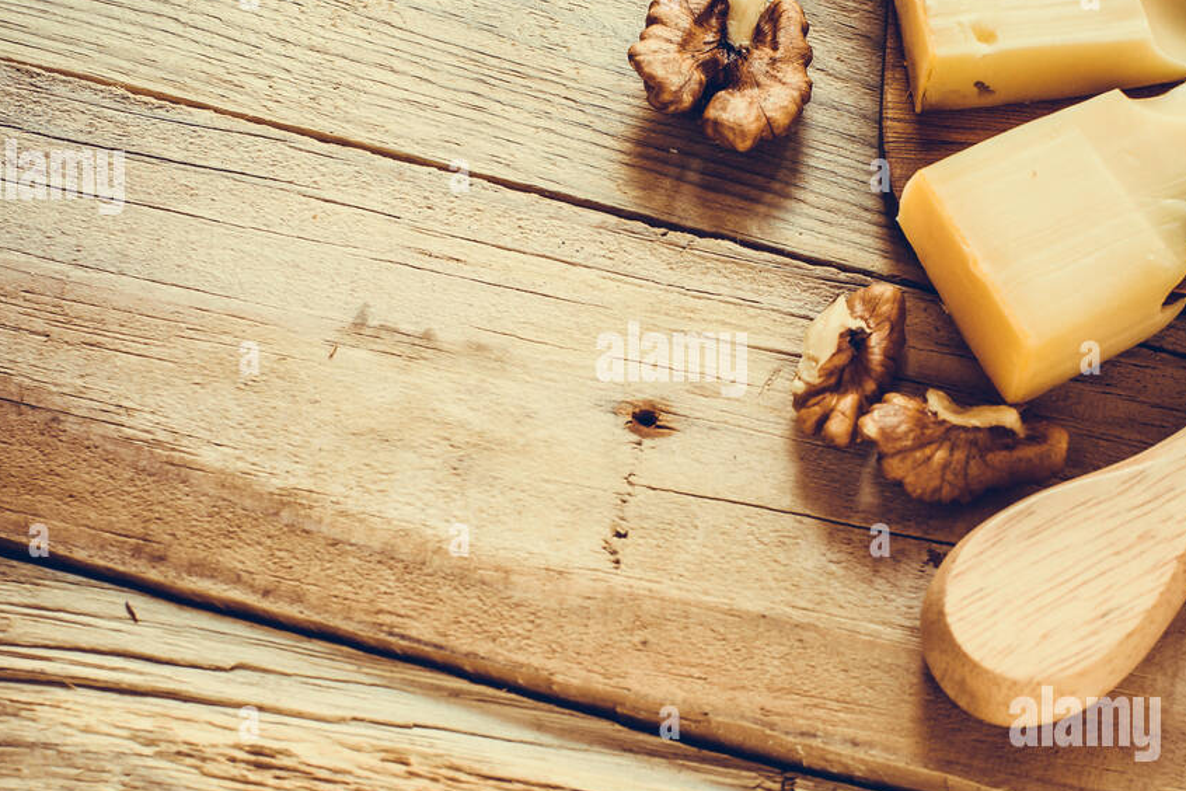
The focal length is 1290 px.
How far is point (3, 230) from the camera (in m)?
0.223
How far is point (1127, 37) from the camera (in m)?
0.217
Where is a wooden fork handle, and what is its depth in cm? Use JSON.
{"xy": [1084, 575], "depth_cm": 19.5}
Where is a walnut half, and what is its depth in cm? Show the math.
Pixel: (960, 446)
Opposite edges: (861, 435), (1064, 457)
Apparent span = √((1064 − 861)² + (457 − 435)²) = 204 px
True span ≈ 3.3 cm
Distance from the camera = focal length × true span ÷ apparent span = 1290 × 3.3 ÷ 204 = 20.9 cm
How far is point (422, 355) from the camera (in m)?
0.220
